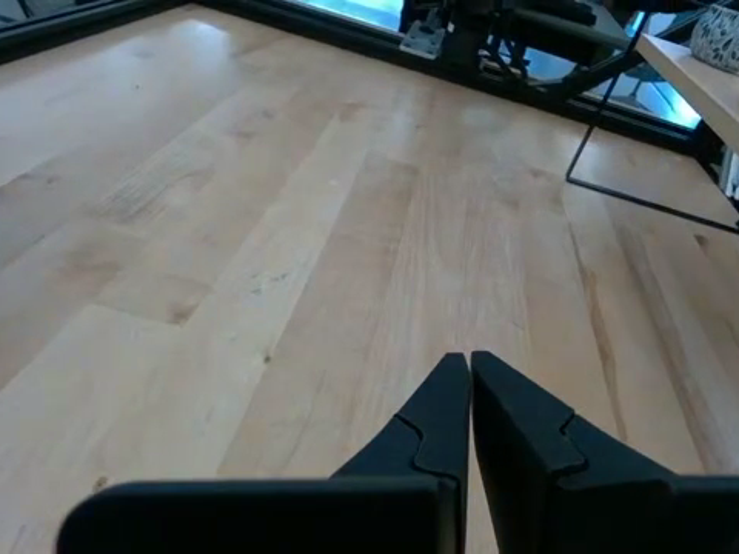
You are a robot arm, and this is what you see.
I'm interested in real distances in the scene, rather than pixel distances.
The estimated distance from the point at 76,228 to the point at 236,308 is 0.109 meters.
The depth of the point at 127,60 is 0.495 meters.
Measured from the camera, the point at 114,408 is 0.222 meters away.
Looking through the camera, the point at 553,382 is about 0.281 meters away.
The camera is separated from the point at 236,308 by 0.280 meters.
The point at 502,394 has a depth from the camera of 0.081 meters.
